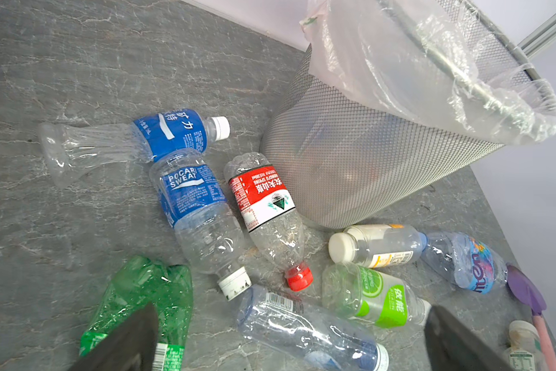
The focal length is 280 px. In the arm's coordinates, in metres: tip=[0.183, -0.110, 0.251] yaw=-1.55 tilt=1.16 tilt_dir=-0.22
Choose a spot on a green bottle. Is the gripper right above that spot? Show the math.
Green bottle: at (366, 295)
Where the gripper would land: (165, 365)
Offset right in the image ≈ 0.213 m
Offset up in the image ≈ 0.068 m
Image right, in the arm's axes = (cos(yaw), sin(yaw)) = (cos(-1.55), sin(-1.55)) = (0.021, -1.000)
Image up, in the arm's axes = (-sin(yaw), cos(yaw)) = (1.000, 0.021)
Move = offset right × image right + offset up × image up = 0.213 × (0.021, -1.000) + 0.068 × (1.000, 0.021) = (0.072, -0.212) m
Goal = tip + move = (0.183, -0.110) + (0.072, -0.212) = (0.255, -0.322) m
Length of the move = √(0.072² + (-0.212)²) = 0.224 m
Lined up (within 0.02 m)? 0.224 ≥ 0.02, so no
